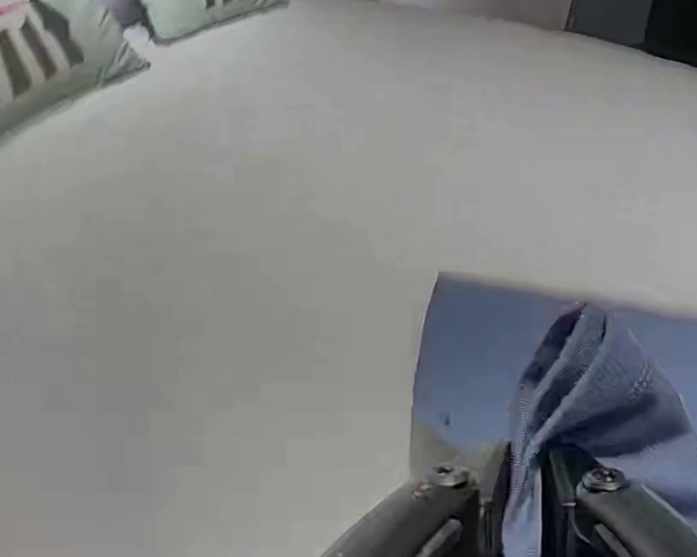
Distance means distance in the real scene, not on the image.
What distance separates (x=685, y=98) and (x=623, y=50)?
33.3 centimetres

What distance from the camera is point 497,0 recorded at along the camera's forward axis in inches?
91.78

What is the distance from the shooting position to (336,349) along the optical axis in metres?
0.31

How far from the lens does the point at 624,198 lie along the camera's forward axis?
437mm

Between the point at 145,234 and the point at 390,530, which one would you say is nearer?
the point at 390,530

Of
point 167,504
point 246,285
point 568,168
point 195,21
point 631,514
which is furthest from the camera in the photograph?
point 195,21

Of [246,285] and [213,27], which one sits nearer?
[246,285]

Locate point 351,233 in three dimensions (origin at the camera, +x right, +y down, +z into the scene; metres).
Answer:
(0.002, -0.036, 0.399)

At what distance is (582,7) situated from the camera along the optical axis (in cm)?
219.9

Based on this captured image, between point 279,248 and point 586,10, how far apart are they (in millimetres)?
2678

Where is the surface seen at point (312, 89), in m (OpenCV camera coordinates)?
(-0.060, -0.252, 0.643)

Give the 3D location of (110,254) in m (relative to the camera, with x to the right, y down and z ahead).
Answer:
(-0.200, -0.016, 0.386)

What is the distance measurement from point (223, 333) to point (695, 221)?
1.486 feet

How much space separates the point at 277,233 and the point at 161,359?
143 mm

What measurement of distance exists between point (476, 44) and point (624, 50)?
0.44m

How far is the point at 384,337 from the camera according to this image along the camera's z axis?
31.4cm

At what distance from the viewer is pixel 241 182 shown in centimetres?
46.0

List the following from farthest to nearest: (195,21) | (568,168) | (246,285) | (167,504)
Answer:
(195,21)
(568,168)
(246,285)
(167,504)

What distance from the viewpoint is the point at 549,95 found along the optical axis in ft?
2.17

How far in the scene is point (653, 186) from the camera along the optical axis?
18.02 inches

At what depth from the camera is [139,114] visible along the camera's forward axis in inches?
23.40

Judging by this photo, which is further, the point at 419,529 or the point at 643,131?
the point at 643,131

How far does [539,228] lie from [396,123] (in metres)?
0.24
